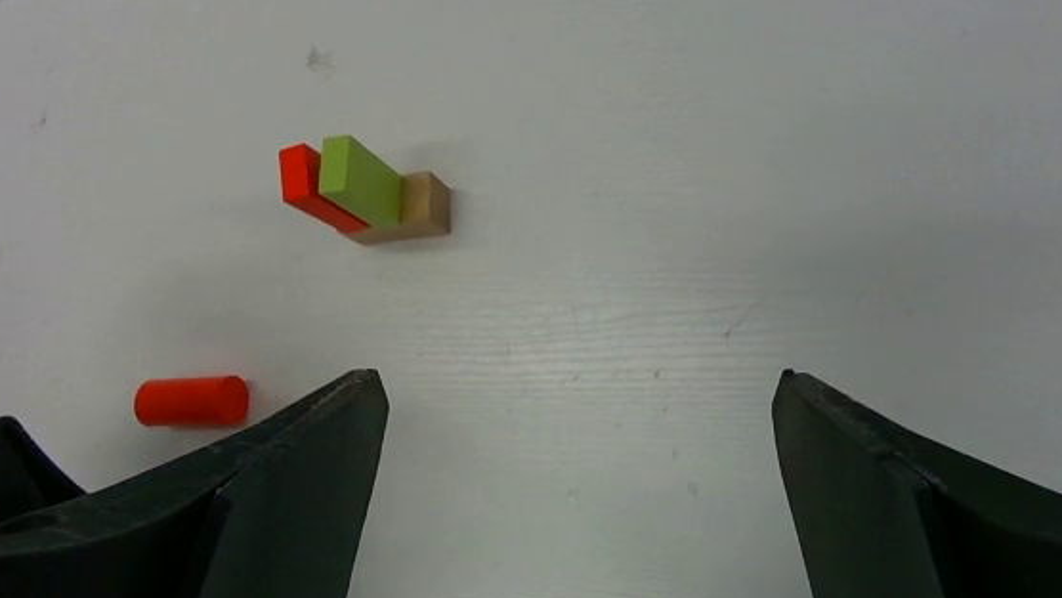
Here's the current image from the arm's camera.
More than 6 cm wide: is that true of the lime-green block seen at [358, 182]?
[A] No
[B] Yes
A
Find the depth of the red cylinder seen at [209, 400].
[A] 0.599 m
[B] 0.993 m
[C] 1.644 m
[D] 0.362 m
D
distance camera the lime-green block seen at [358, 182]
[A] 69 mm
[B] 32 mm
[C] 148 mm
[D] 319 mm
D
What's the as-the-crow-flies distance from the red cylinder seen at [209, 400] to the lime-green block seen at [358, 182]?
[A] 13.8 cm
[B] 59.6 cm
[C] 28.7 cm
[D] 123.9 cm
A
